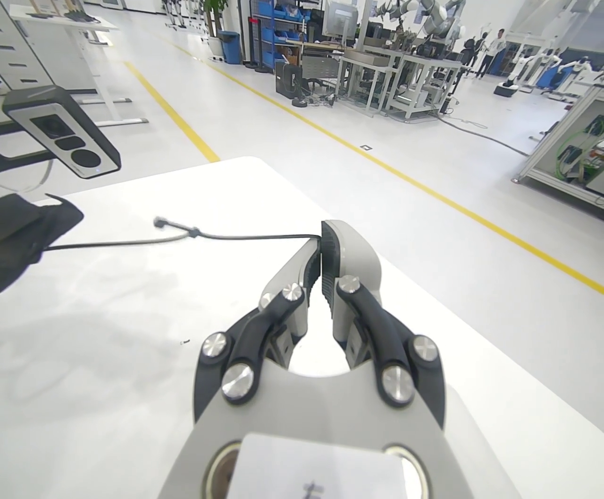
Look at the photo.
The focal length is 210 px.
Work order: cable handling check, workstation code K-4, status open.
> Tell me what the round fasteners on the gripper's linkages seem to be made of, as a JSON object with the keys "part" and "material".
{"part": "round fasteners on the gripper linkages", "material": "metal"}
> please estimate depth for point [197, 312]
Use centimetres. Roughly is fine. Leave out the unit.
34
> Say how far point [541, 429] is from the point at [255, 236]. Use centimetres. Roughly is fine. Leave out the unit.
56
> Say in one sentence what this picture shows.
It shows a robot gripper holding a thin dark cable over a white table in a large, bright workshop or lab.
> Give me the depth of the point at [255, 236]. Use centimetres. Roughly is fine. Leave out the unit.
47
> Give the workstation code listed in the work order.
The workstation code is K-4.
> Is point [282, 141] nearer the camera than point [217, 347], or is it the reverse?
point [217, 347]
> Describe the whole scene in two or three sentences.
A grey and black two-fingered gripper reaches over a white tabletop, with a thin dark cable at its fingertips. Another device with a camera-like face is at the left. Beyond the table is a bright workshop with a pale floor marked by yellow lines, workbenches, robot arms and a few people in the distance.
